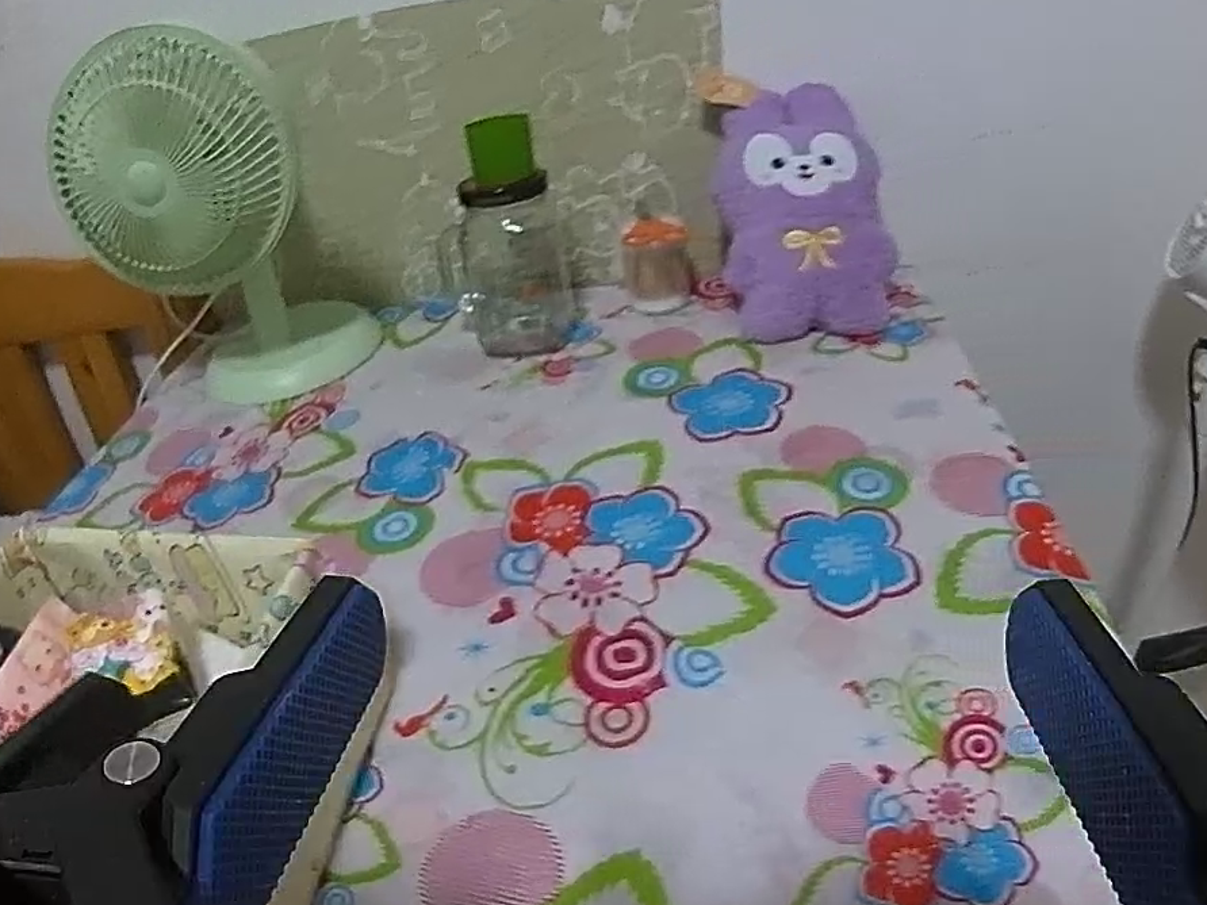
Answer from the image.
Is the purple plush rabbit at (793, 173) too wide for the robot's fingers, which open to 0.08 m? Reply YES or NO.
YES
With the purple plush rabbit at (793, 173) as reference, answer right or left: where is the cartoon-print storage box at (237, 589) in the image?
left
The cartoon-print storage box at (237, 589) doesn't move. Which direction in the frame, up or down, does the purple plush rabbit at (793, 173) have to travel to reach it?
down
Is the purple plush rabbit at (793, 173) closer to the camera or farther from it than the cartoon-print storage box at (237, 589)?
farther
